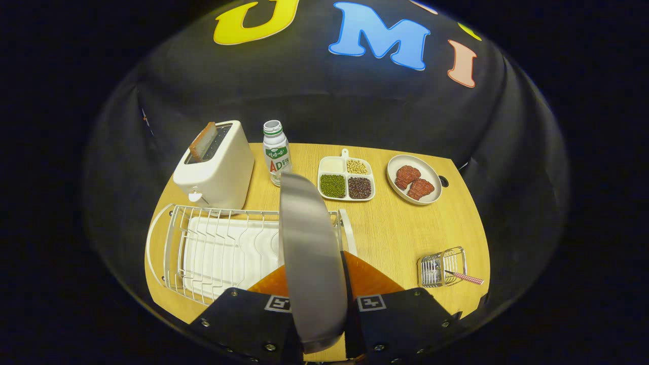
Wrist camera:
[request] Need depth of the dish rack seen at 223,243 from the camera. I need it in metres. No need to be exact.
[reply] Approximately 0.31m.
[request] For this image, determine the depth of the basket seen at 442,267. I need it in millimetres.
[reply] I'd say 241mm.
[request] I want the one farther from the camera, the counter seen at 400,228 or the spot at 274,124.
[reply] The counter seen at 400,228.
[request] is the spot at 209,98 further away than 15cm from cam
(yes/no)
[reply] yes
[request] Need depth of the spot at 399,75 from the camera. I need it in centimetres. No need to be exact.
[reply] The camera is 39cm from the spot at 399,75.
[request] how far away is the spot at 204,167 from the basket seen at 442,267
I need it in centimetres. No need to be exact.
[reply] It's about 52cm.
